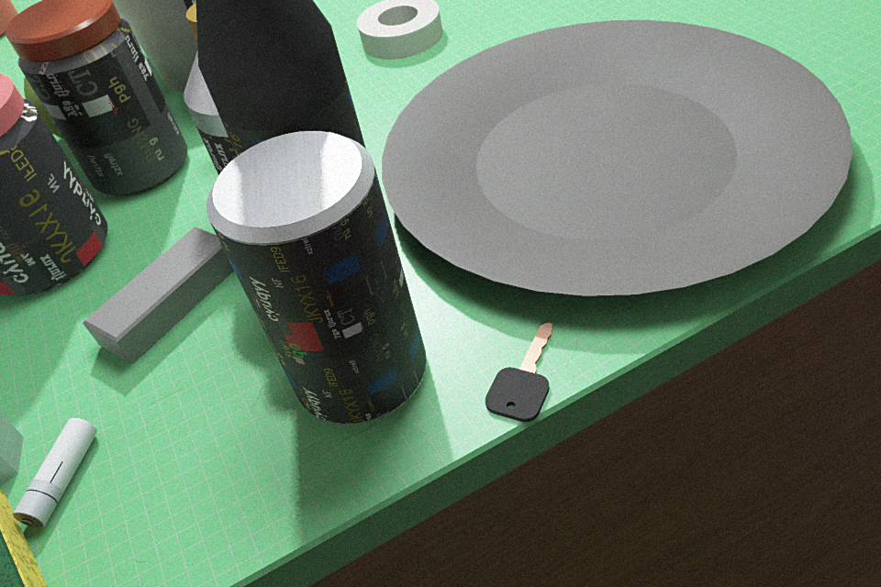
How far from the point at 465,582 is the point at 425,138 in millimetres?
972

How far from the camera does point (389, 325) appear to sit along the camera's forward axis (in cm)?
32.2

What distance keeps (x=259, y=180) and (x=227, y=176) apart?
1.5 centimetres

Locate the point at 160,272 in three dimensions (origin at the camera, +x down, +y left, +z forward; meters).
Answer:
(-0.011, 0.154, 0.422)

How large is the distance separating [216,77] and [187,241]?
144mm

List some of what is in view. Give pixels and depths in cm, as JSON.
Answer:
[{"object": "key", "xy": [521, 384], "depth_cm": 35.3}, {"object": "block", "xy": [160, 295], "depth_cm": 40.9}]

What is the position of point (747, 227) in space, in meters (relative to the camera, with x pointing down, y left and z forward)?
(-0.033, -0.154, 0.384)

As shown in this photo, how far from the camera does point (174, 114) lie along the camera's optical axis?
58.3 cm

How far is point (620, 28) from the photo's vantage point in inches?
20.80

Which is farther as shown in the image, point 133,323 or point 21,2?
point 21,2

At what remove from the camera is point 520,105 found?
508 mm

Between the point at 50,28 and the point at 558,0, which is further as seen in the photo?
the point at 558,0

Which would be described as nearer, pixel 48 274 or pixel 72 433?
pixel 72 433

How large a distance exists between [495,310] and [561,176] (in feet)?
0.349

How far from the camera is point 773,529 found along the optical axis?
1.243 m

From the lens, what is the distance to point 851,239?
1.266 feet

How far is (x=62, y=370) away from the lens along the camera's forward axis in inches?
16.24

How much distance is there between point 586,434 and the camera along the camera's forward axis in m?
1.421
